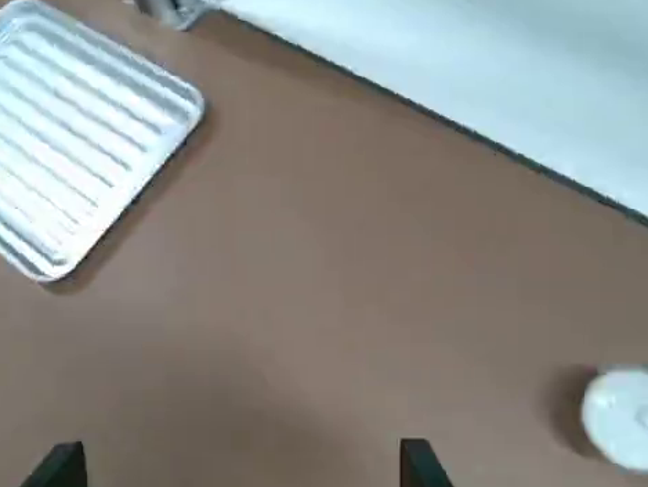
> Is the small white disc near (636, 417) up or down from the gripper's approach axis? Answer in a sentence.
To aim directly at the small white disc near (636, 417), the end effector must shift, in its own frame, down.
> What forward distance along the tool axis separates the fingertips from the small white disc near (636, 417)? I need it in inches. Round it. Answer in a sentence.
In the pointing direction, the distance still to close between the jaws and the small white disc near (636, 417) is 5 in.
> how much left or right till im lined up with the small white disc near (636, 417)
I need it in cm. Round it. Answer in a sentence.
The arm's lateral step to align the jaws with the small white disc near (636, 417) is 20 cm to the right.
